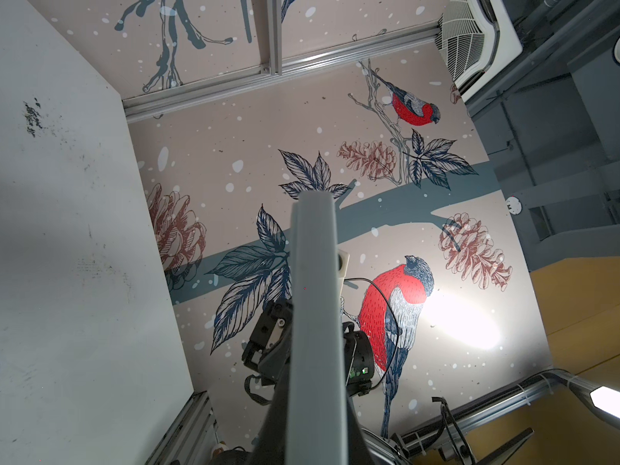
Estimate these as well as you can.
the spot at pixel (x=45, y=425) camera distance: 0.27 m.
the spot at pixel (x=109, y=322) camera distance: 0.40 m.
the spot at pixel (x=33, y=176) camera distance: 0.33 m.
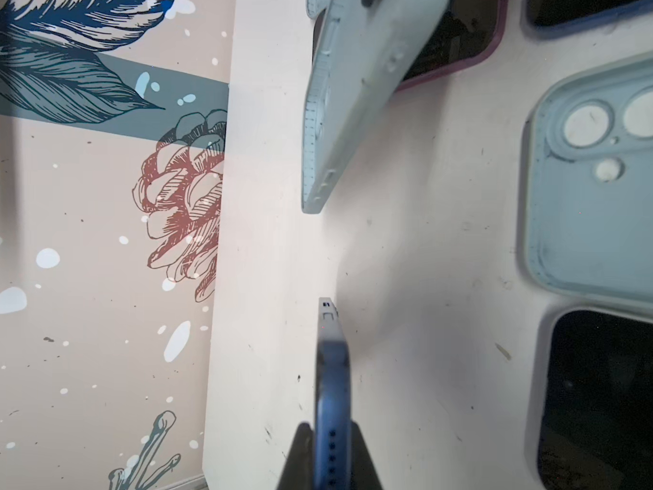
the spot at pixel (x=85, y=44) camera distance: 0.38 m.
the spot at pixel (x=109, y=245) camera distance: 0.43 m.
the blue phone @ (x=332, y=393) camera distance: 0.07 m.
